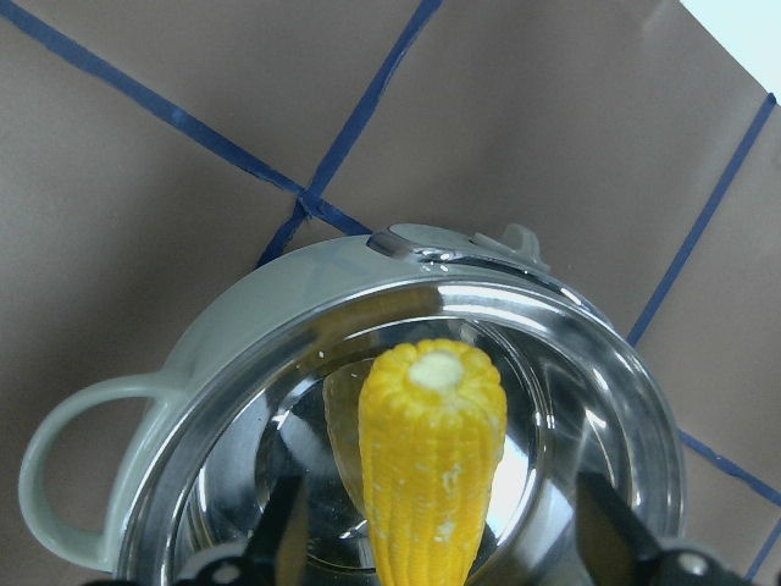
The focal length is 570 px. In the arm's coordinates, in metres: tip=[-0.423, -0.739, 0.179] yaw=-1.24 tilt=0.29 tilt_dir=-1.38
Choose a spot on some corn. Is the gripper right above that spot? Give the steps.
Corn: at (432, 403)
Going straight down, the gripper lands at: (367, 401)
Error right in the image ≈ 0.024 m
Error up in the image ≈ 0.001 m
Image right, in the arm's axes = (cos(yaw), sin(yaw)) = (cos(-1.24), sin(-1.24)) = (0.325, -0.946)
Image up, in the arm's axes = (-sin(yaw), cos(yaw)) = (0.946, 0.325)
Move = error right * image right + error up * image up = 0.024 * (0.325, -0.946) + 0.001 * (0.946, 0.325) = (0.009, -0.022) m
Goal = tip + move = (-0.423, -0.739) + (0.009, -0.022) = (-0.414, -0.761) m
Distance to move = sqrt(0.009^2 + (-0.022)^2) = 0.024 m
Lined up (within 0.02 m)? 0.024 >= 0.02, so no
